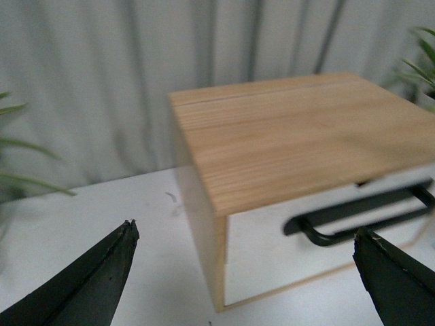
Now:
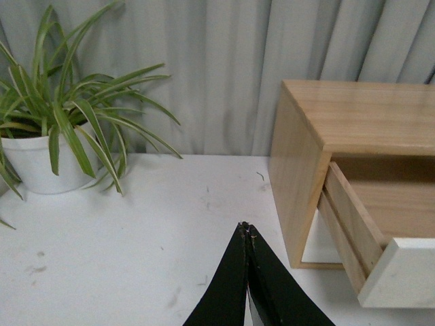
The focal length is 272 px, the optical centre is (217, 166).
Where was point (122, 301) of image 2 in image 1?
out of view
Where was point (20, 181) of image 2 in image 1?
out of view
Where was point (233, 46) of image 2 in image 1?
[98, 58]
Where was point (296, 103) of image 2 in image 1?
[184, 135]
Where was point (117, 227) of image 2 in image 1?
out of view
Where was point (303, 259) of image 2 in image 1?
[226, 302]
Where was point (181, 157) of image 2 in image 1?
[74, 193]
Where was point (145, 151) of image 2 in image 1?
[25, 195]
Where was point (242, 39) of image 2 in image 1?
[108, 48]
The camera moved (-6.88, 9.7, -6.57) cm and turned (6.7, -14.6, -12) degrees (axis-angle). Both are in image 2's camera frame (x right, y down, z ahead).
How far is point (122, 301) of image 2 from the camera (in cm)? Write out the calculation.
Same point in image 1: out of view, so can't triangulate
Estimated depth ≈ 35.5 cm
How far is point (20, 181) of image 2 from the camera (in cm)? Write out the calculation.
Same point in image 1: out of view, so can't triangulate
Estimated depth ≈ 55.5 cm
